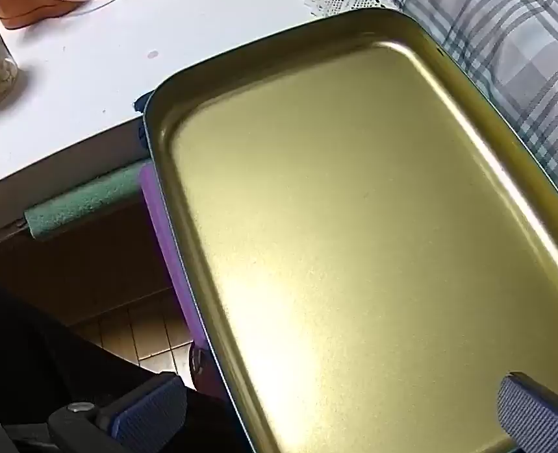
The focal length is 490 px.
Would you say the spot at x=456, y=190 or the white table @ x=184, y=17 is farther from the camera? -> the white table @ x=184, y=17
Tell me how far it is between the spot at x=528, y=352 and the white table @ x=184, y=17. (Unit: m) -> 0.406 metres
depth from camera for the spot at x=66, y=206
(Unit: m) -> 0.403 metres
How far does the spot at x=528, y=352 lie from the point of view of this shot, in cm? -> 22.6 centimetres
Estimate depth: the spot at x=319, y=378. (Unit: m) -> 0.239 metres
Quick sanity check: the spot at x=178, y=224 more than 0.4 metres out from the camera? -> no
